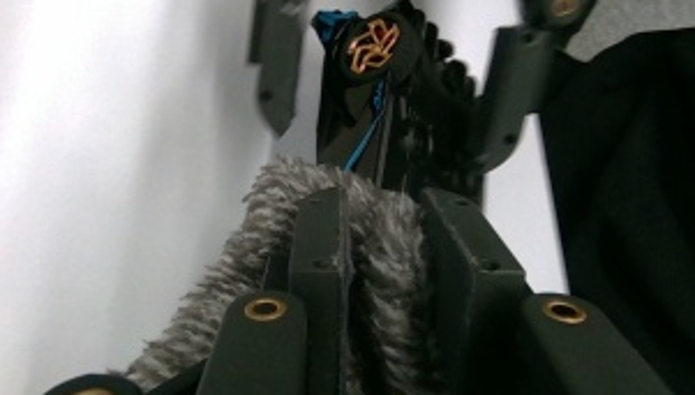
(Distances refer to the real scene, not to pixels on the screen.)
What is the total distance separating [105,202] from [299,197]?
108mm

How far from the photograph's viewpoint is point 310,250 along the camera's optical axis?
74 millimetres

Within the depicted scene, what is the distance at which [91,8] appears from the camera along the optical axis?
7.70 inches

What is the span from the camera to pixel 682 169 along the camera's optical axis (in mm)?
287

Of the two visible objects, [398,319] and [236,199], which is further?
[236,199]

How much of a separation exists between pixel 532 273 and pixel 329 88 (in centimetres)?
11.0

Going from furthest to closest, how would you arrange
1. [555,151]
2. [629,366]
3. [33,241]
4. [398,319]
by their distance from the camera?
1. [555,151]
2. [33,241]
3. [398,319]
4. [629,366]

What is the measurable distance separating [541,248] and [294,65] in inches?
4.71

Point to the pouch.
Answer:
[359,301]

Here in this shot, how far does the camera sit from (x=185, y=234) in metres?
0.17

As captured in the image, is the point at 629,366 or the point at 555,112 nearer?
the point at 629,366

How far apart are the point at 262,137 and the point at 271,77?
0.06m

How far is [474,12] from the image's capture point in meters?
0.23

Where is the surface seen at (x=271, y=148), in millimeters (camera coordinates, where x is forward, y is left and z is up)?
(188, 29, 18)

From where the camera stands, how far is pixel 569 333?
62 millimetres

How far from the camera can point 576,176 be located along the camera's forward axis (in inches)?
11.89

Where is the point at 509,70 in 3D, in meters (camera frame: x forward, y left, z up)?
(0.132, -0.042, 0.033)

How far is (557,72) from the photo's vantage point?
1.197ft
